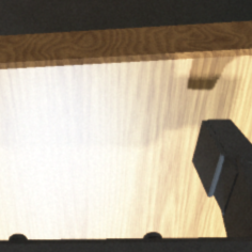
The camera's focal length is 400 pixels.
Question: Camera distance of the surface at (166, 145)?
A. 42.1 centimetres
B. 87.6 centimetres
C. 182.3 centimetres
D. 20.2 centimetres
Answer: D

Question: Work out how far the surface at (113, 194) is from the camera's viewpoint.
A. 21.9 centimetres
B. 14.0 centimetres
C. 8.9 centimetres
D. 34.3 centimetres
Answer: A

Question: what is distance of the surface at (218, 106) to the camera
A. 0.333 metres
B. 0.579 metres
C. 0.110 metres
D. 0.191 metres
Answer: D

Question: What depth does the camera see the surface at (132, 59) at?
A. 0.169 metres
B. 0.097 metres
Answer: A

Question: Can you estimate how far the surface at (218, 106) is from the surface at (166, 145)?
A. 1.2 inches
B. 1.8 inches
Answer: A

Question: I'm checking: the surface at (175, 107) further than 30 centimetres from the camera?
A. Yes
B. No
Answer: B

